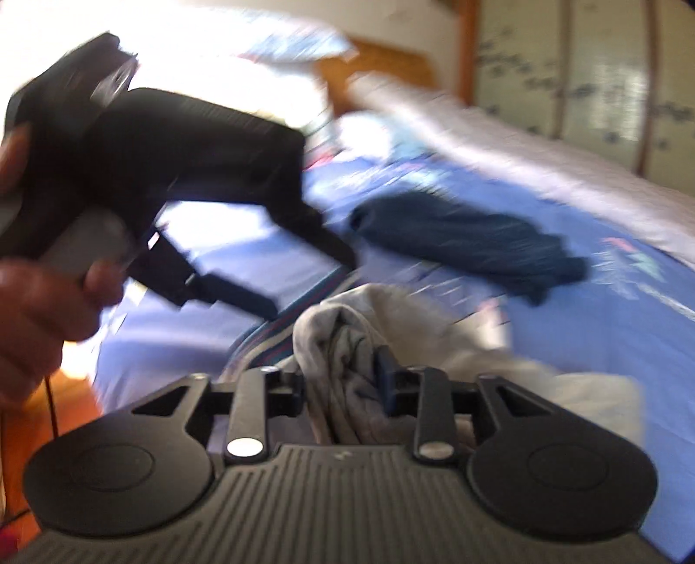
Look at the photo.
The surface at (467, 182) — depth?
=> 745 millimeters
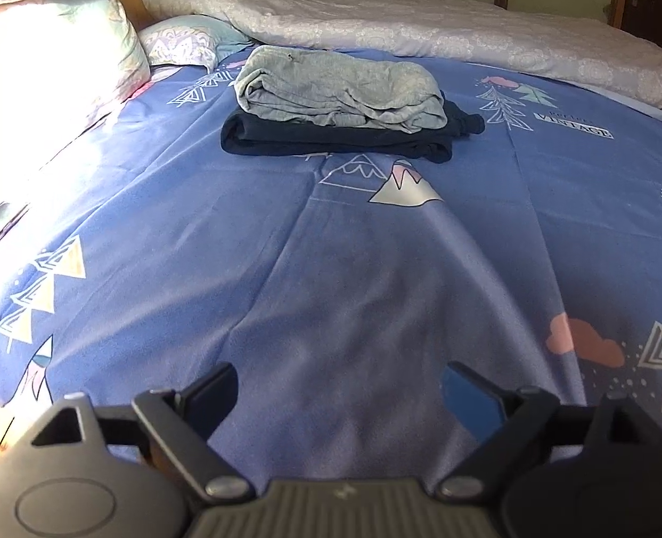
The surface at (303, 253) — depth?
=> 336 millimeters
